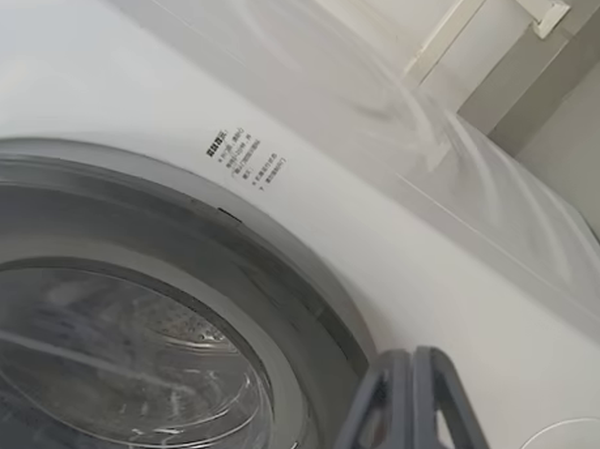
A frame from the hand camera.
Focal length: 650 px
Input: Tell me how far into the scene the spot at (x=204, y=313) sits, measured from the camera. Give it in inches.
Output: 17.5in
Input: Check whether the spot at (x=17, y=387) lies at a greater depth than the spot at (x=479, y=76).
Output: no
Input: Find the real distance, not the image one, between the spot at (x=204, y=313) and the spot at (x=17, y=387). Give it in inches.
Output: 9.2in
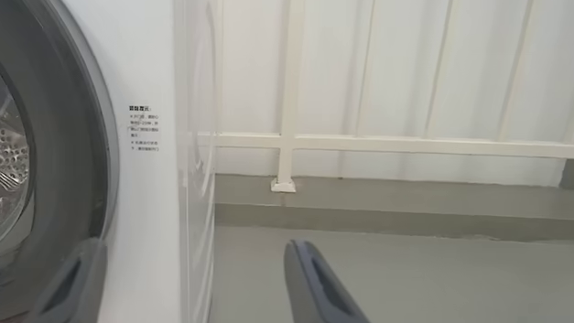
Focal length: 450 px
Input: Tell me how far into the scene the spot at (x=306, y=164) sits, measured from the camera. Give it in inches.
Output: 51.1in
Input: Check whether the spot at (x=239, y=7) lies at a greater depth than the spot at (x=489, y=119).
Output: no
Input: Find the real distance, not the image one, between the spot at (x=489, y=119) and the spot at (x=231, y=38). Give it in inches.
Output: 27.0in
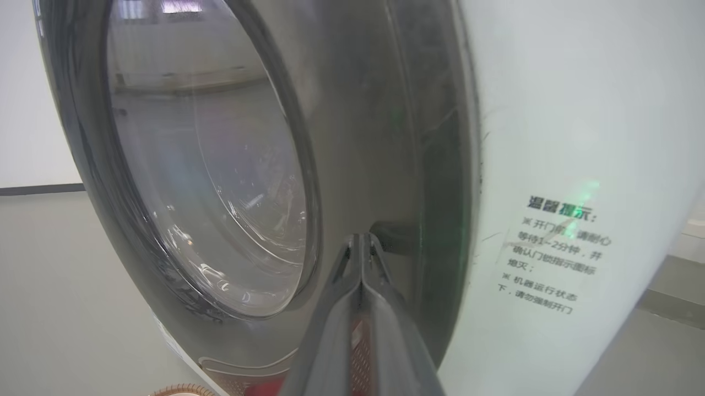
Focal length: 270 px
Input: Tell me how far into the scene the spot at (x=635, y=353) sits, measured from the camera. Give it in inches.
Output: 22.7in
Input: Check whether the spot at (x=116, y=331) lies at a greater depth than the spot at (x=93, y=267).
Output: no
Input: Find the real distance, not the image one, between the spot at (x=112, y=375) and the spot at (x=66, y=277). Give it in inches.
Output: 16.3in
